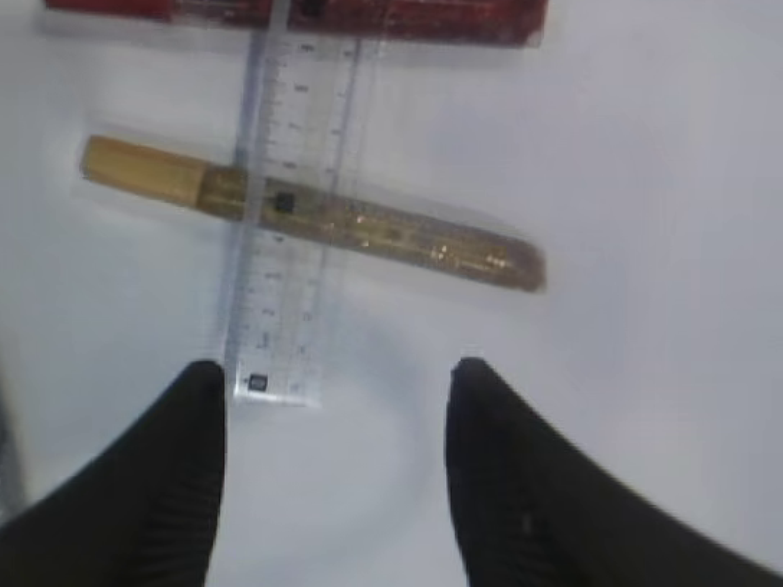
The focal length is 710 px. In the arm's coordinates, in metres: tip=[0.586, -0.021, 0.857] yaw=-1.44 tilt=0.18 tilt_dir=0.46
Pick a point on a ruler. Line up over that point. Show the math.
Ruler: pixel (302, 158)
Spot straight below the gripper: (349, 271)
Error right in the image ≈ -0.014 m
Error up in the image ≈ 0.033 m
Image right, in the arm's axes = (cos(yaw), sin(yaw)) = (cos(-1.44), sin(-1.44)) = (0.130, -0.991)
Image up, in the arm's axes = (-sin(yaw), cos(yaw)) = (0.991, 0.130)
Move = error right * image right + error up * image up = -0.014 * (0.130, -0.991) + 0.033 * (0.991, 0.130) = (0.031, 0.018) m
Target = tip + move = (0.586, -0.021) + (0.031, 0.018) = (0.617, -0.003) m
Distance to move = sqrt(0.031^2 + 0.018^2) = 0.036 m
Lined up before moving (within 0.02 m)? 0.036 >= 0.02, so no
